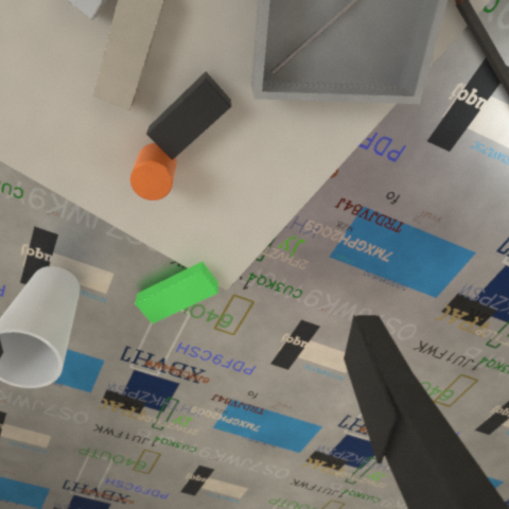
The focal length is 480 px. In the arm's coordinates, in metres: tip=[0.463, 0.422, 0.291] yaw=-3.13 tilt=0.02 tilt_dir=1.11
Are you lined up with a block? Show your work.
Block: at (189, 116)
Going straight down, the gripper lands at: (199, 107)
Offset right in the picture ≈ -0.007 m
Offset up in the picture ≈ -0.006 m
Picture right, in the arm's axes = (cos(yaw), sin(yaw)) = (cos(-3.13), sin(-3.13)) = (-1.000, -0.012)
Picture up, in the arm's axes = (-sin(yaw), cos(yaw)) = (0.012, -1.000)
Move = offset right × picture right + offset up × picture up = -0.007 × (-1.000, -0.012) + (-0.006) × (0.012, -1.000) = (0.007, 0.006) m
New position = tip + move = (0.463, 0.422) + (0.007, 0.006) = (0.470, 0.428) m
Distance to move = √(0.007² + 0.006²) = 0.009 m
Lined up (within 0.02 m)? 0.009 < 0.02, so yes
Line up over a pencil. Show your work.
Pencil: at (494, 59)
Going straight down, the gripper lands at: (199, 107)
Offset right in the picture ≈ 0.207 m
Offset up in the picture ≈ 0.035 m
Picture right, in the arm's axes = (cos(yaw), sin(yaw)) = (cos(-3.13), sin(-3.13)) = (-1.000, -0.012)
Picture up, in the arm's axes = (-sin(yaw), cos(yaw)) = (0.012, -1.000)
Move = offset right × picture right + offset up × picture up = 0.207 × (-1.000, -0.012) + 0.035 × (0.012, -1.000) = (-0.207, -0.037) m
New position = tip + move = (0.463, 0.422) + (-0.207, -0.037) = (0.256, 0.385) m
Distance to move = √((-0.207)² + (-0.037)²) = 0.210 m
Lined up already (within 0.02 m)? 0.210 ≥ 0.02, so no
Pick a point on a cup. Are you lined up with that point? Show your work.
Cup: at (41, 320)
Going straight down, the gripper lands at: (199, 107)
Offset right in the picture ≈ -0.124 m
Offset up in the picture ≈ -0.157 m
Picture right, in the arm's axes = (cos(yaw), sin(yaw)) = (cos(-3.13), sin(-3.13)) = (-1.000, -0.012)
Picture up, in the arm's axes = (-sin(yaw), cos(yaw)) = (0.012, -1.000)
Move = offset right × picture right + offset up × picture up = -0.124 × (-1.000, -0.012) + (-0.157) × (0.012, -1.000) = (0.122, 0.158) m
New position = tip + move = (0.463, 0.422) + (0.122, 0.158) = (0.585, 0.580) m
Distance to move = √(0.122² + 0.158²) = 0.200 m
Lined up (within 0.02 m)? 0.200 ≥ 0.02, so no
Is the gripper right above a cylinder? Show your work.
Cylinder: at (153, 173)
Going straight down, the gripper lands at: (199, 107)
Offset right in the picture ≈ -0.034 m
Offset up in the picture ≈ -0.044 m
Picture right, in the arm's axes = (cos(yaw), sin(yaw)) = (cos(-3.13), sin(-3.13)) = (-1.000, -0.012)
Picture up, in the arm's axes = (-sin(yaw), cos(yaw)) = (0.012, -1.000)
Move = offset right × picture right + offset up × picture up = -0.034 × (-1.000, -0.012) + (-0.044) × (0.012, -1.000) = (0.033, 0.044) m
New position = tip + move = (0.463, 0.422) + (0.033, 0.044) = (0.496, 0.466) m
Distance to move = √(0.033² + 0.044²) = 0.055 m
Lined up (within 0.02 m)? 0.055 ≥ 0.02, so no
